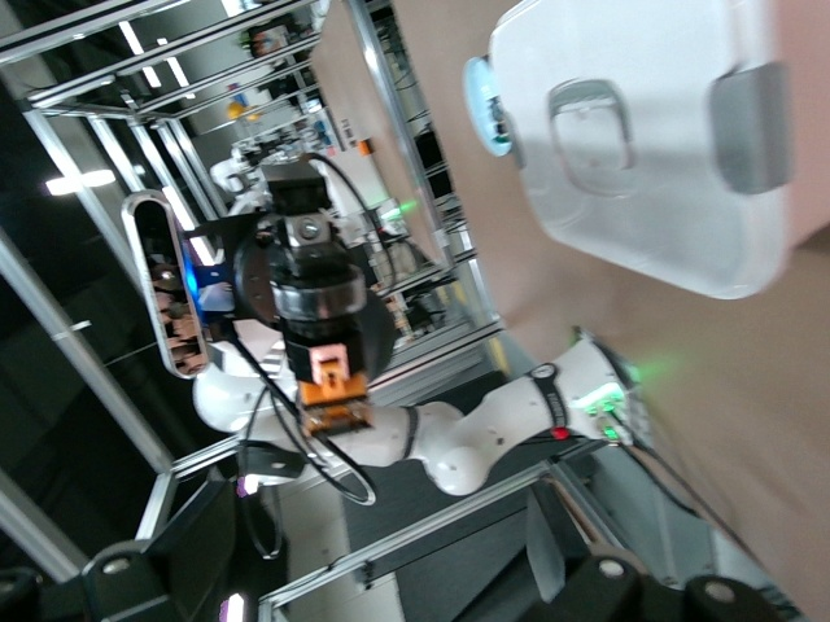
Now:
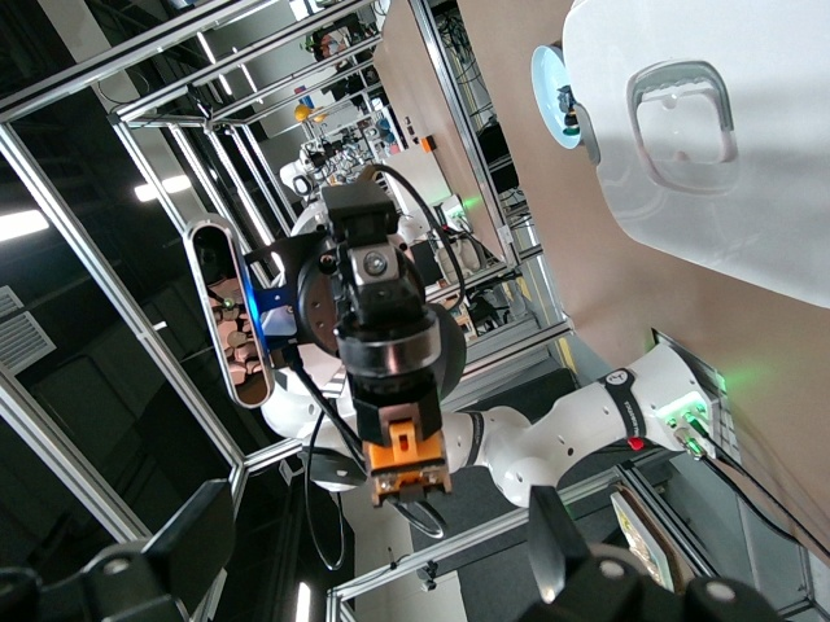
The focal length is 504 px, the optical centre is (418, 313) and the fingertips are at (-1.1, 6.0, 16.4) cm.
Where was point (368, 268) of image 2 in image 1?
[303, 233]
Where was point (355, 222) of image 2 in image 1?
[292, 193]
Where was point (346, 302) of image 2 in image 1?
[283, 267]
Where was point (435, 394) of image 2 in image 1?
[359, 341]
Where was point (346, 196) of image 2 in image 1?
[283, 172]
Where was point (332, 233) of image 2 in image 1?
[270, 208]
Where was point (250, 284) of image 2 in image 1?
[189, 259]
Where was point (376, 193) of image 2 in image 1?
[311, 171]
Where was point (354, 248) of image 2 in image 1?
[290, 215]
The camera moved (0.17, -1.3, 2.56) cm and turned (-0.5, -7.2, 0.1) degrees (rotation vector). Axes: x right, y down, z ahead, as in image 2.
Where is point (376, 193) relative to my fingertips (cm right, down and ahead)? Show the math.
Match in image 1: (311, 171)
Lens distortion: small, but the point shifts too little to triangulate reliably
Depth by eye ~ 21.9 cm
Right of the camera = (x - centre x) * depth / focal length = (376 - 418) * 21.9 / 504 = -1.8 cm
Down from the camera = (y - centre y) * depth / focal length = (193 - 313) * 21.9 / 504 = -5.2 cm
From the fingertips = (right, down, depth) - fingertips = (-1.8, -5.2, 21.9) - (-1.1, 6.0, 16.4) = (-0.7, -11.2, 5.5) cm
Between the fingers? no
